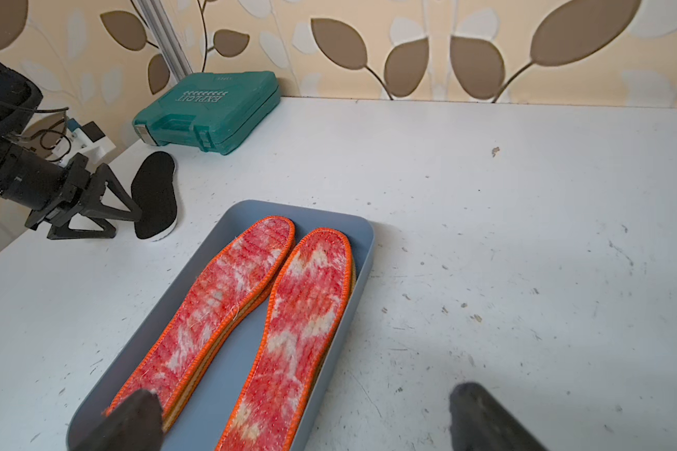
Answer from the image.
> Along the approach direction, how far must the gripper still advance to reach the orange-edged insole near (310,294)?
195 mm.
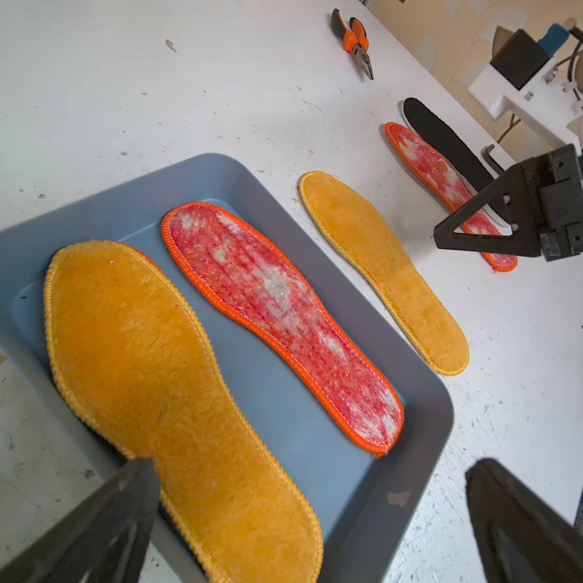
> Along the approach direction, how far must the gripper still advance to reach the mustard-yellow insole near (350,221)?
267 mm.
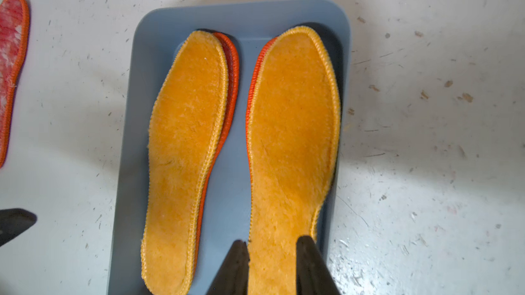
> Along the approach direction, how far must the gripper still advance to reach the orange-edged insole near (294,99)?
91 mm.
